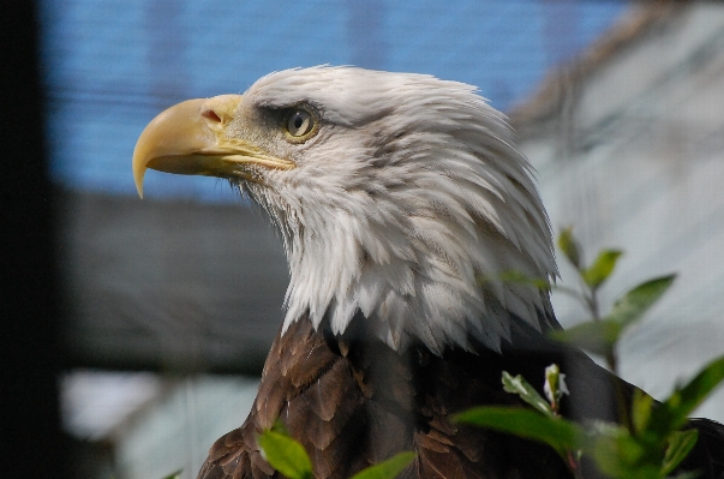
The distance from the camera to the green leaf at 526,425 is 56 cm.
